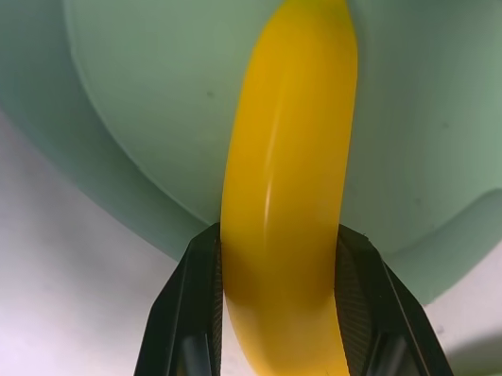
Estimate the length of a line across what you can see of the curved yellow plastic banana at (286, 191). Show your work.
Actual span ≈ 3.6 cm
Opposite edges: (224, 190), (342, 192)
Span in the image = √((342 − 224)² + (192 − 190)²) = 118 px
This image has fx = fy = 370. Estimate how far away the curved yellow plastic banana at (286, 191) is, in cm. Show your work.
Depth = focal length × actual span / span in the image = 370 × 3.6 / 118 = 11.3 cm
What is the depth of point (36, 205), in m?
0.137
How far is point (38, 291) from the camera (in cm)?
14.7
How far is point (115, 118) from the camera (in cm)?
13.0
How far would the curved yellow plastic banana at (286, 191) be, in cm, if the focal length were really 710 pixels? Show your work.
Depth = focal length × actual span / span in the image = 710 × 3.6 / 118 = 21.7 cm
